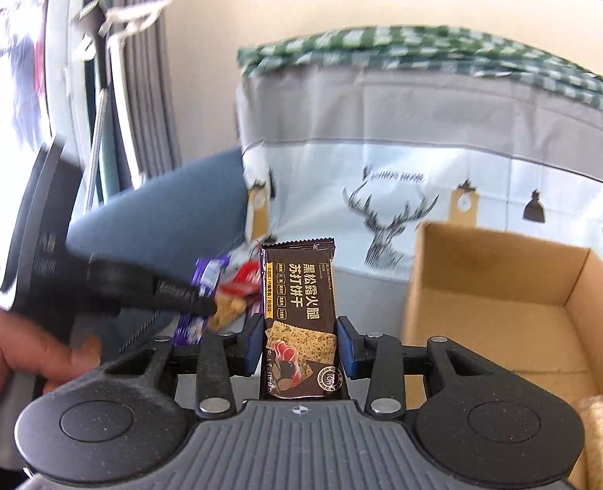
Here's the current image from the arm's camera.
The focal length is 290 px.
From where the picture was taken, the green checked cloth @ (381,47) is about 0.467 m away.
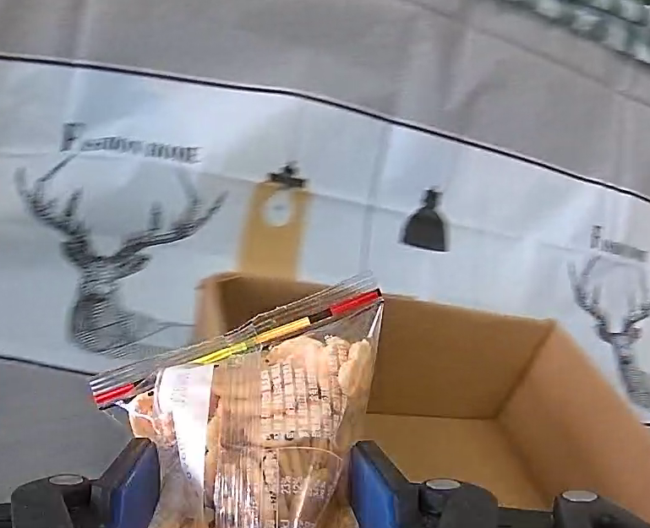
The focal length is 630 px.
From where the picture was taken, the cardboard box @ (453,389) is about 0.479 m away.
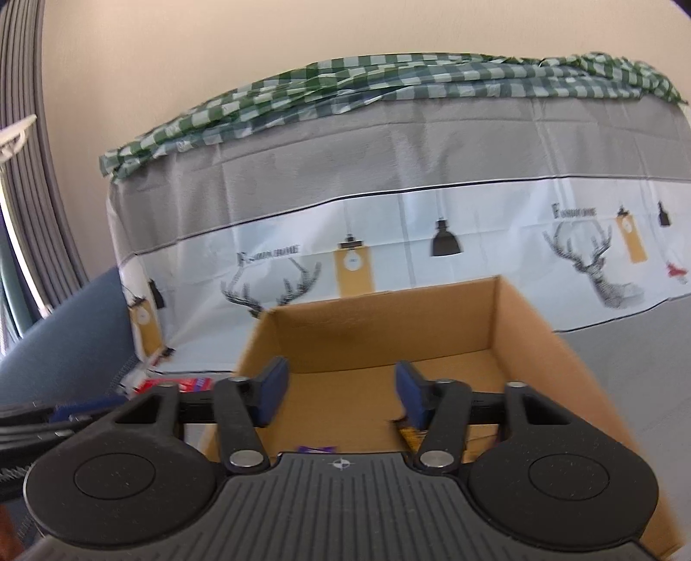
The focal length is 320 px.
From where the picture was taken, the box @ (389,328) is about 0.368 m away.
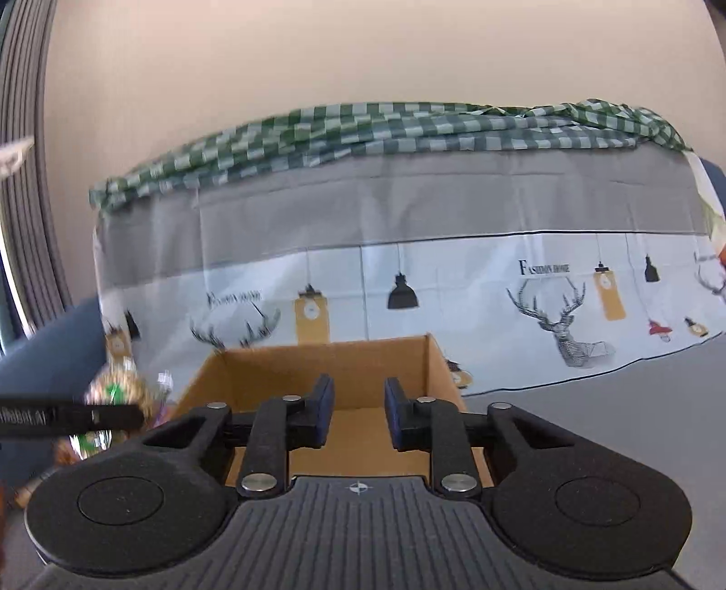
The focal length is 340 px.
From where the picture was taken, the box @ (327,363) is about 0.410 m away.
